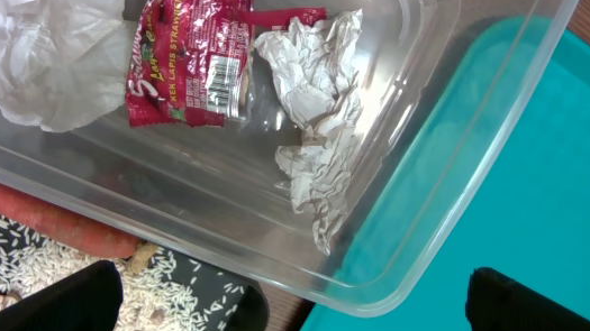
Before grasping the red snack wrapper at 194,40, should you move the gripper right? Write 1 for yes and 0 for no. 0
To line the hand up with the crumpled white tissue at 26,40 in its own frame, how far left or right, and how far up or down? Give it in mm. The in-plane displacement from the gripper axis to the crumpled white tissue at 26,40 amounts to 113 millimeters to the left and 47 millimeters up.
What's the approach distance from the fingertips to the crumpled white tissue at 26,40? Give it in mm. Approx. 86 millimeters.
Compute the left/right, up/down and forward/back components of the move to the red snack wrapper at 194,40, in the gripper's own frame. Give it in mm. The TCP reaches the red snack wrapper at 194,40 after a tool-frame translation of 55 millimeters to the left, 39 millimeters up and 136 millimeters forward.
